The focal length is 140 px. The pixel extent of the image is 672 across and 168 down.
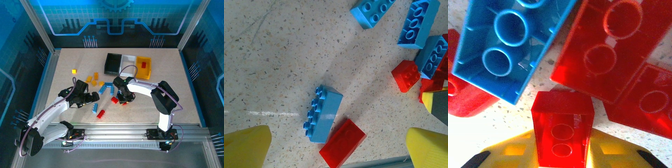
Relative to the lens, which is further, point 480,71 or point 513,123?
point 513,123

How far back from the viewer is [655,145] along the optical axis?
0.11m

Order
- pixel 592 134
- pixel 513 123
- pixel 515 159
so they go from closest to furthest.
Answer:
1. pixel 515 159
2. pixel 592 134
3. pixel 513 123

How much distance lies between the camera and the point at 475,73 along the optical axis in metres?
0.07

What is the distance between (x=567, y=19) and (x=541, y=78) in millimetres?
37

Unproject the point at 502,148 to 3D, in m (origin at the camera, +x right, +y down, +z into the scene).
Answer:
(-0.028, 0.031, 0.066)

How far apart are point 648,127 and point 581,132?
0.112 feet

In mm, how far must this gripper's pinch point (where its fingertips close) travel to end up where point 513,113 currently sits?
39

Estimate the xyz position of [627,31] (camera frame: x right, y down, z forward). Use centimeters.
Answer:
(2.5, -2.0, 5.0)

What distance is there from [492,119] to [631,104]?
97 mm

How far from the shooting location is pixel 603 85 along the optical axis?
61 millimetres

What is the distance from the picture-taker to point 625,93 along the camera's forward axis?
6.0 centimetres

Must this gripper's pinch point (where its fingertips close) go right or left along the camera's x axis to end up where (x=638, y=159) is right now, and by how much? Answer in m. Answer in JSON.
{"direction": "right", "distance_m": 0.031}

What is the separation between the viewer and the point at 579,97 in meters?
0.08

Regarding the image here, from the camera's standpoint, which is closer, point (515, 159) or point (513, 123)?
point (515, 159)

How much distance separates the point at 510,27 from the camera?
0.06 meters

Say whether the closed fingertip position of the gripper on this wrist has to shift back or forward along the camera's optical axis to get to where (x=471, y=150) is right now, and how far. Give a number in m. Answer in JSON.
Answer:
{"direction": "forward", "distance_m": 0.033}

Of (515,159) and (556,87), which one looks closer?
(515,159)

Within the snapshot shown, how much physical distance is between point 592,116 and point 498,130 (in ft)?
0.27

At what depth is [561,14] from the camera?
66 millimetres

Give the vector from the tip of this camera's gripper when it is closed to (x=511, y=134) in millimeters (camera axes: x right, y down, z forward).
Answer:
(-41, 5, 19)

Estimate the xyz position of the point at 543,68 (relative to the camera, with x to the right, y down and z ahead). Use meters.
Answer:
(-0.010, -0.010, 0.083)

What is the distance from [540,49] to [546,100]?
0.092 ft

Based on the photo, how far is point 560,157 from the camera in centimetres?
8.6

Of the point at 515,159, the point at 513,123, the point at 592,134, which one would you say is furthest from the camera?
the point at 513,123

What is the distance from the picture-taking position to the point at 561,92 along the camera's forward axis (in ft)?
0.27

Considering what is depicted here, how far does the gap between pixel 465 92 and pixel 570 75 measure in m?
0.06
